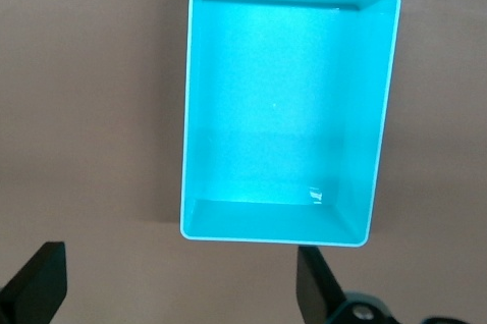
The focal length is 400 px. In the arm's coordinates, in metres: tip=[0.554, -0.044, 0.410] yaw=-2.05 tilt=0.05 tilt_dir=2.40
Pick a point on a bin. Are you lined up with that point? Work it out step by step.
Bin: at (285, 107)
Going straight down, the gripper lands at: (204, 102)
Gap right in the image ≈ 0.118 m
Gap up in the image ≈ -0.008 m
Image right, in the arm's axes = (cos(yaw), sin(yaw)) = (cos(-2.05), sin(-2.05)) = (-0.461, -0.887)
Image up, in the arm's axes = (-sin(yaw), cos(yaw)) = (0.887, -0.461)
Move = gap right × image right + gap up × image up = 0.118 × (-0.461, -0.887) + (-0.008) × (0.887, -0.461) = (-0.061, -0.101) m
Goal = tip + move = (0.554, -0.044) + (-0.061, -0.101) = (0.493, -0.145) m
Distance to move = √((-0.061)² + (-0.101)²) = 0.118 m
Lined up (within 0.02 m)? 0.118 ≥ 0.02, so no
